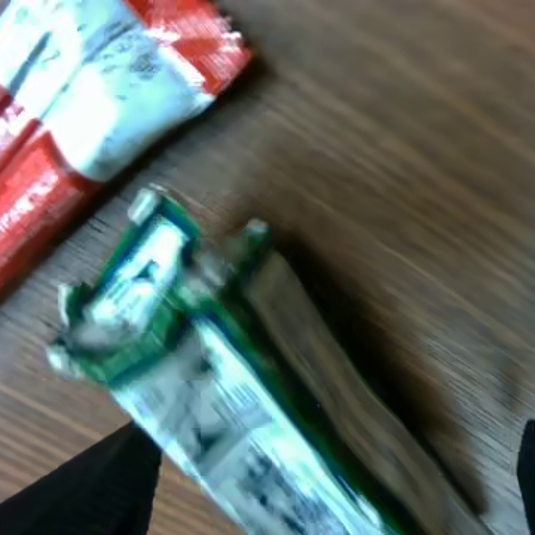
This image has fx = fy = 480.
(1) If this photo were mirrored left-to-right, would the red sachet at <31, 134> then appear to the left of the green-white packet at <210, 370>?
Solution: no
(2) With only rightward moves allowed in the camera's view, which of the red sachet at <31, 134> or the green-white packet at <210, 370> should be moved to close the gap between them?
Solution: the red sachet
